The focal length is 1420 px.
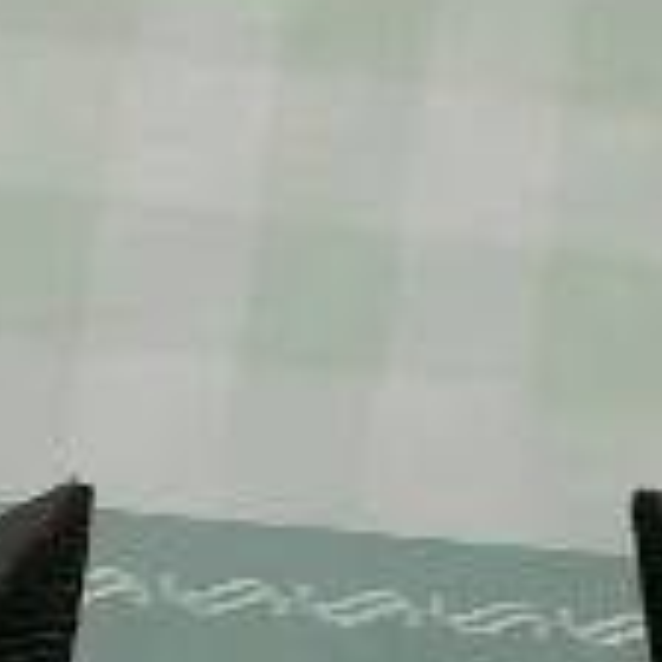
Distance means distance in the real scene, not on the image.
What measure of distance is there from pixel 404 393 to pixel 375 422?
0.036ft

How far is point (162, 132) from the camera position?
14.74 inches

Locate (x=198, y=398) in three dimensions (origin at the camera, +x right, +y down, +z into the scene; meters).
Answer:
(-0.034, 0.018, 0.367)

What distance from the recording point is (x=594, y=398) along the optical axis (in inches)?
14.96

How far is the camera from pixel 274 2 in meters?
0.38

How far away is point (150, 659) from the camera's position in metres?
0.36

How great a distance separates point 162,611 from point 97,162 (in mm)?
117

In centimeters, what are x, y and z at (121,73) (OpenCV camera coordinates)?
(-5.5, -6.8, 37.5)

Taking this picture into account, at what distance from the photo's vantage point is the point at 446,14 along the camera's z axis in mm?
387

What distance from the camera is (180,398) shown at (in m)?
0.37

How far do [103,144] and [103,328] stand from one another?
4.8 cm

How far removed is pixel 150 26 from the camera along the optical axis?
37.7 cm

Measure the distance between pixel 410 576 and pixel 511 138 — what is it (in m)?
0.12

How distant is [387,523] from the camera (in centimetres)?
37.0

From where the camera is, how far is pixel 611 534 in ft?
1.24

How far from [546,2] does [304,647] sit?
186 mm

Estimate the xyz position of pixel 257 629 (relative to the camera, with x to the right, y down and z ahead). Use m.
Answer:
(-0.019, 0.076, 0.362)

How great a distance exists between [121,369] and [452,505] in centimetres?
9.3
